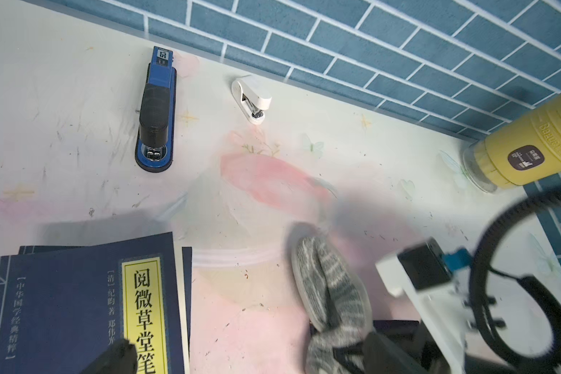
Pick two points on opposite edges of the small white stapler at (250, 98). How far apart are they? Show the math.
Actual span ≈ 4.4 cm
Opposite edges: (239, 107), (265, 89)
Apparent span = √((265 - 239)² + (107 - 89)²) = 32 px
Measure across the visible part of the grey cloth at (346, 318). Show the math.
Actual span ≈ 6.2 cm
Opposite edges: (312, 323), (371, 315)
Apparent span = √((371 - 312)² + (323 - 315)²) = 60 px
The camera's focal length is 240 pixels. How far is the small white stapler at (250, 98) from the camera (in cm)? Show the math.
Distance = focal length · actual span / apparent span = 240 · 4.4 / 32 = 33.0 cm
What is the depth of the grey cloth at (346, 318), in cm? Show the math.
Distance = focal length · actual span / apparent span = 240 · 6.2 / 60 = 24.8 cm
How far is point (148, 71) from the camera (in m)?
0.298
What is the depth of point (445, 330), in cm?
18.8
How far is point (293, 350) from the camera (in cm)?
26.1
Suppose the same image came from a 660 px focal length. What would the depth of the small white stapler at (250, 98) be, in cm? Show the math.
Distance = focal length · actual span / apparent span = 660 · 4.4 / 32 = 90.8 cm
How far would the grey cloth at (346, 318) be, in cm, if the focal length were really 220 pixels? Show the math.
Distance = focal length · actual span / apparent span = 220 · 6.2 / 60 = 22.7 cm
